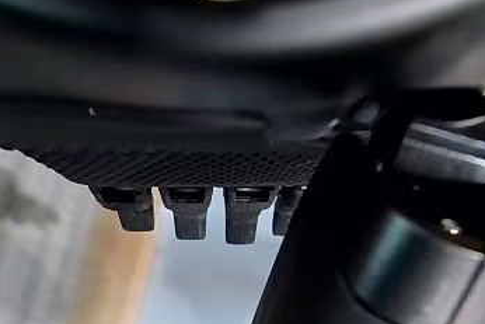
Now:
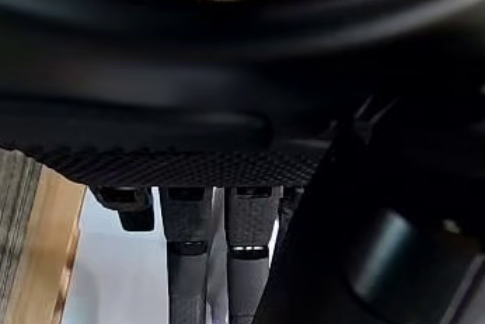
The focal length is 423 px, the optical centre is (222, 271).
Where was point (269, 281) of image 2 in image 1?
on the gripper
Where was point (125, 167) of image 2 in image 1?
on the gripper
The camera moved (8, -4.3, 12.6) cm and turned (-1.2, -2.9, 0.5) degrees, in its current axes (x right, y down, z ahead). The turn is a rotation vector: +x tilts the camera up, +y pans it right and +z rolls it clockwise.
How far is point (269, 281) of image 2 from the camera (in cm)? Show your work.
Same point in image 1: it moves with the camera, so can't triangulate
Depth ≈ 8.0 cm
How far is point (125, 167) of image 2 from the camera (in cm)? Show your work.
Same point in image 1: it moves with the camera, so can't triangulate
Depth ≈ 8.2 cm
